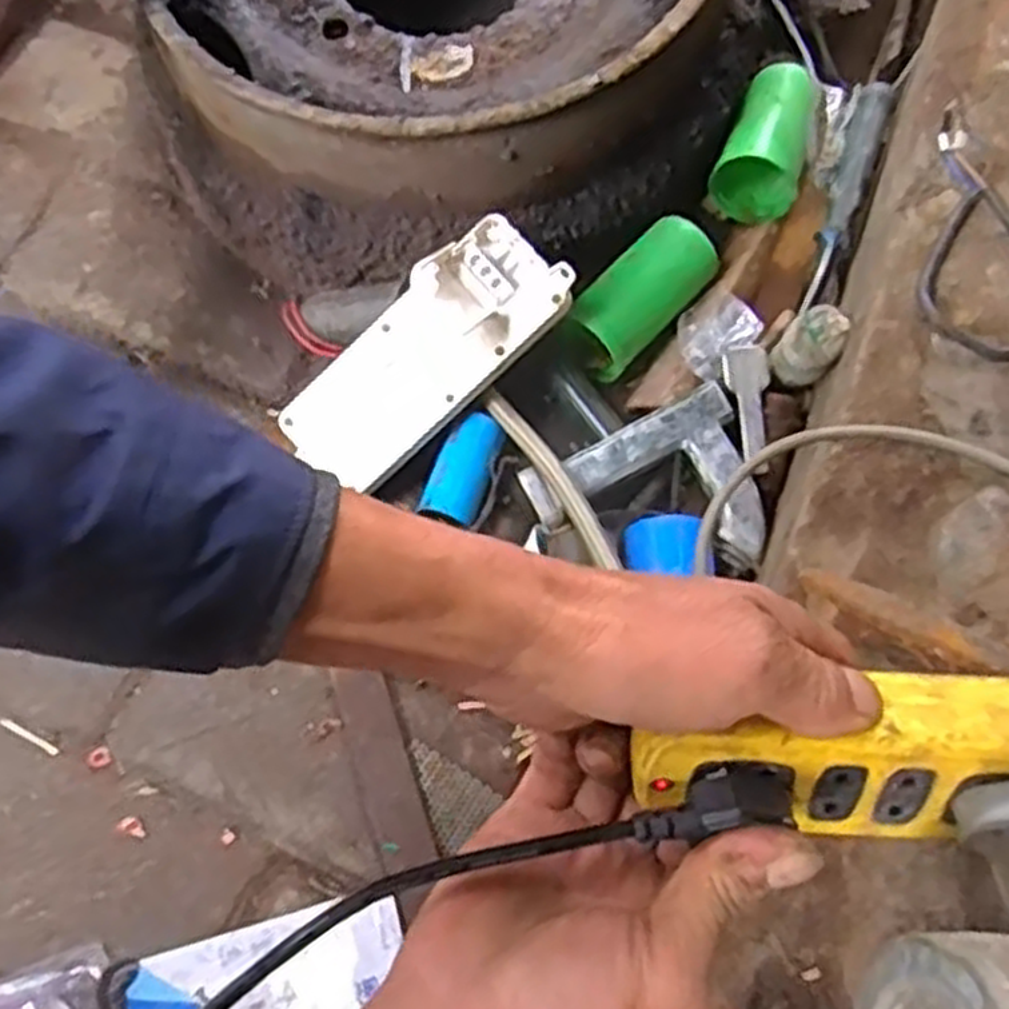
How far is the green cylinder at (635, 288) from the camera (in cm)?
65.9
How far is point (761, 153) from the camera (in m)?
0.667
